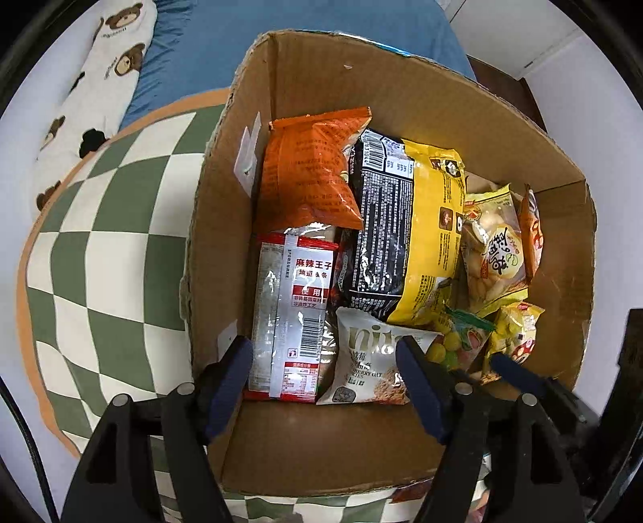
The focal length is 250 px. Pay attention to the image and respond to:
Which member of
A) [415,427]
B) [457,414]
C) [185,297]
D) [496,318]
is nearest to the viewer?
[457,414]

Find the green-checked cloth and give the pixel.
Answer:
(101, 250)

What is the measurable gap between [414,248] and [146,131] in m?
0.305

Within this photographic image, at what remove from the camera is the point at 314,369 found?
0.187m

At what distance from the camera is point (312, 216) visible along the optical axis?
15.7 centimetres

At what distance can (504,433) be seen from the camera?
53 mm

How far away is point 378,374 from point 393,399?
0.096ft

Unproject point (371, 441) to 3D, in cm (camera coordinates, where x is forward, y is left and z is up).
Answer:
(14.5, -3.6, -12.1)

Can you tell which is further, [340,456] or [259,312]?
[259,312]

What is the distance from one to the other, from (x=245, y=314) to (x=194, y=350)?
0.287 feet

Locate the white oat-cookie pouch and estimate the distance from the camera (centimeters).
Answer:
(374, 370), 16.0 centimeters

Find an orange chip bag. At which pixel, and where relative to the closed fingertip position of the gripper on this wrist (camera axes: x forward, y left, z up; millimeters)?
(314, 177), offset (11, 5, 92)

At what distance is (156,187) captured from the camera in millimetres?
170

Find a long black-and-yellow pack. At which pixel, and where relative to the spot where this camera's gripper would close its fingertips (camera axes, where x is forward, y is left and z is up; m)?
(406,233), offset (0.038, -0.061, 0.062)

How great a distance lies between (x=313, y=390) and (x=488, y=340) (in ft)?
0.628

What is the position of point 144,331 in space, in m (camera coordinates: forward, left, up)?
(0.168, 0.153, -0.051)

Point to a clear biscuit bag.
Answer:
[496, 258]

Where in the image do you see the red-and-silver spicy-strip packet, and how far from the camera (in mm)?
(293,318), 183 mm

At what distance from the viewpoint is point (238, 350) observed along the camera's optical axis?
3.95 inches

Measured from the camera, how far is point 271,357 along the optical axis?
0.181 metres

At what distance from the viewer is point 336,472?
0.379ft

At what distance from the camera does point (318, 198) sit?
0.146m

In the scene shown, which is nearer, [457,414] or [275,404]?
[457,414]
